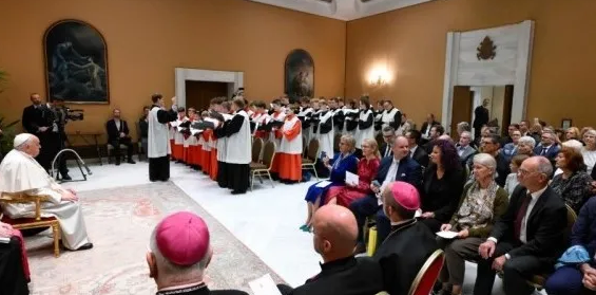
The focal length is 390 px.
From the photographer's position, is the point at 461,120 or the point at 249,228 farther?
the point at 461,120

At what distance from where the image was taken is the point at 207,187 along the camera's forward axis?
24.7 ft

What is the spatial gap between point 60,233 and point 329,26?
12553 millimetres

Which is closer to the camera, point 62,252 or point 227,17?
point 62,252

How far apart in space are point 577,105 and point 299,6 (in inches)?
351

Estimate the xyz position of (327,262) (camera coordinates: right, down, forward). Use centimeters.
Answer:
(13, 51, 171)

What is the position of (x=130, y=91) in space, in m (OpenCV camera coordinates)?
(-4.69, -1.56, 10.73)

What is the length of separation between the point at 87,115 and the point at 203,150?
373 cm

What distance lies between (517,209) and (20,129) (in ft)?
34.3

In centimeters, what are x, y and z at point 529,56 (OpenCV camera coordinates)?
(584, -229, 1002)

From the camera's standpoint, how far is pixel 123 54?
34.7 feet

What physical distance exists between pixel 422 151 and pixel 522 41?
709 cm

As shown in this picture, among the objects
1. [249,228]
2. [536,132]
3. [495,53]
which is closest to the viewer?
[249,228]

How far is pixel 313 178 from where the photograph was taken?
864cm

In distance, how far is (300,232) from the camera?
5022mm

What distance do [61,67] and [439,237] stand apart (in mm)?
9910

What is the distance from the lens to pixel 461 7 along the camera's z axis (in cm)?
1147

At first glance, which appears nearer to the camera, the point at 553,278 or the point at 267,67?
the point at 553,278

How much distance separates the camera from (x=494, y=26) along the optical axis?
10.7 metres

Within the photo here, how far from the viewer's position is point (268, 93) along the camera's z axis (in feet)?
44.2

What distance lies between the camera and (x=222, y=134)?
6960mm

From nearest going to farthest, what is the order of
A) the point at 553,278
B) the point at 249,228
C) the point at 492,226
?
the point at 553,278 < the point at 492,226 < the point at 249,228

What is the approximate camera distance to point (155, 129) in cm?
774
